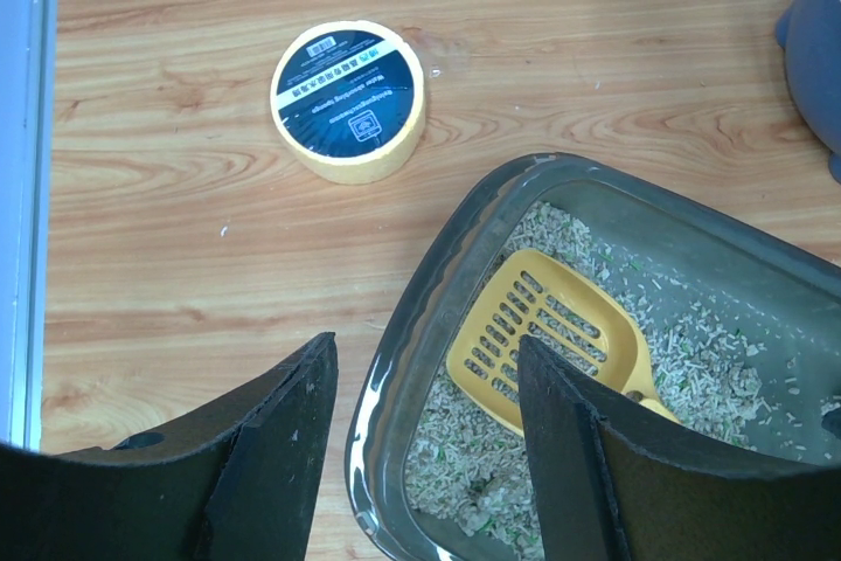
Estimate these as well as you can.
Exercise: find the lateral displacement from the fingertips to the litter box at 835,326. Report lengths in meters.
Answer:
0.257m to the right
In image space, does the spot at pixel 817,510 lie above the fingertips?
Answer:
no
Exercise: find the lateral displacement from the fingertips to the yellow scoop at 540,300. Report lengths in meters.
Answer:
0.072m to the right
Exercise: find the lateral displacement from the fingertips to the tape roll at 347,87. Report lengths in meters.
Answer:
0.056m to the left
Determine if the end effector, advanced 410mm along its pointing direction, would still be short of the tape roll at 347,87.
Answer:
no
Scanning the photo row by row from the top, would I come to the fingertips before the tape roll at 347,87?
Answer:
no
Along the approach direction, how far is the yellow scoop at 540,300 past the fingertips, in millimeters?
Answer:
120mm
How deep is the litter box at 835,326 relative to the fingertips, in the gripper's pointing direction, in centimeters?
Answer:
9.9cm
